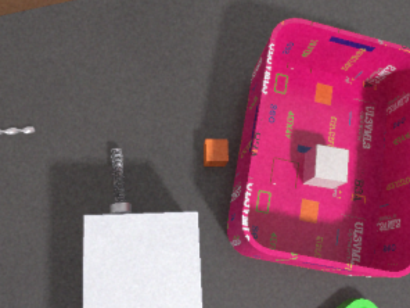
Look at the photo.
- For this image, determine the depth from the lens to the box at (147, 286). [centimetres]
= 34.0
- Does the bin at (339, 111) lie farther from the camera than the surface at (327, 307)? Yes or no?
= Yes.
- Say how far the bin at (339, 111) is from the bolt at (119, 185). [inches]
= 11.4
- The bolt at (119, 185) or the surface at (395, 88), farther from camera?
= surface at (395, 88)
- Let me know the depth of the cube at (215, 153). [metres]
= 0.449
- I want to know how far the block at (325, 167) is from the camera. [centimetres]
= 44.3
